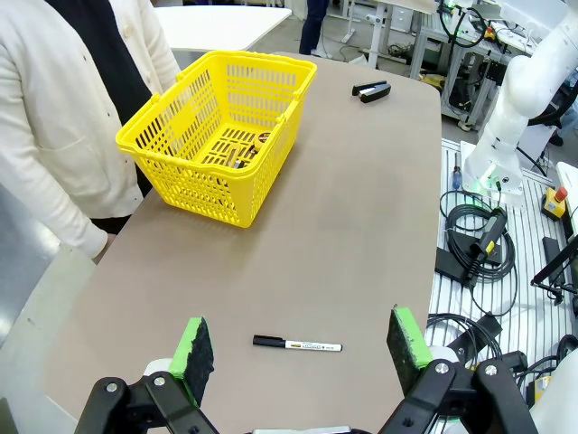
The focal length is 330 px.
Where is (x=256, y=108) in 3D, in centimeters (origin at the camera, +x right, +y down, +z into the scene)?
(-7.4, -25.9, 72.7)

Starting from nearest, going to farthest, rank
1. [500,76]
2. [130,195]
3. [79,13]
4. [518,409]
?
[518,409], [79,13], [130,195], [500,76]

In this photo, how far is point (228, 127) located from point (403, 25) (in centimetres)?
365.1

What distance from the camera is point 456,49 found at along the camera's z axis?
6.088 ft

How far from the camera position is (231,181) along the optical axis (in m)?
0.458

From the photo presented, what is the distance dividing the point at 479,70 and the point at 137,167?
2.490 m

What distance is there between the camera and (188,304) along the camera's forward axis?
517 mm

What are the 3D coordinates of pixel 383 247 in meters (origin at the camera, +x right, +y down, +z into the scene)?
(0.178, 0.049, 0.589)

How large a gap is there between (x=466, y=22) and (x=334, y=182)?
2172 mm

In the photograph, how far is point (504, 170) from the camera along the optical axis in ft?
2.667

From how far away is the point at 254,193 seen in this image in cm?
52.3

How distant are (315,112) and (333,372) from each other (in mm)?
632

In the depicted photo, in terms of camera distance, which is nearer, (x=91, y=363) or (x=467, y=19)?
(x=91, y=363)

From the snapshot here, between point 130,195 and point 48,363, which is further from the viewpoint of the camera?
point 130,195

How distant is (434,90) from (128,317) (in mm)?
1049

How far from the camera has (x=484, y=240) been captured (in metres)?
0.713

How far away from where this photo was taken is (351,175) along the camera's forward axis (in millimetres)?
692

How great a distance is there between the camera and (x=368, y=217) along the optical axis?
24.75 inches

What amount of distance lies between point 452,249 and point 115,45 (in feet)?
2.871

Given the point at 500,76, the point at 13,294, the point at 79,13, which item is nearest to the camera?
the point at 79,13

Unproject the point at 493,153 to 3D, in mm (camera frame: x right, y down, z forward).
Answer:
(590, -193, 795)

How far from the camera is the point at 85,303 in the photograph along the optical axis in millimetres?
504

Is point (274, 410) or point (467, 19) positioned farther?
point (467, 19)
